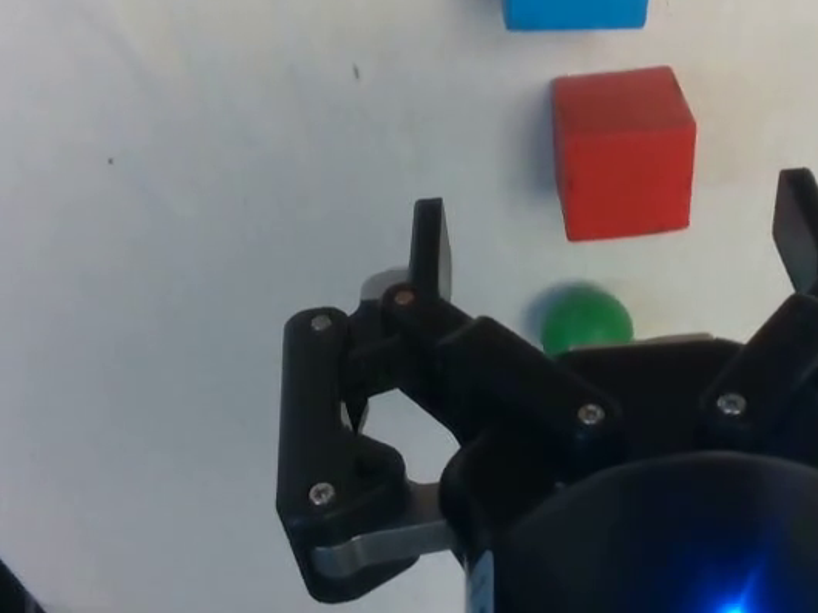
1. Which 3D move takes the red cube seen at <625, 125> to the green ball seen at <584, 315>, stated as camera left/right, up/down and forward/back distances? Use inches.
0.3 to the left, 2.7 down, 3.2 forward
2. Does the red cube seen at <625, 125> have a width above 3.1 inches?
nope
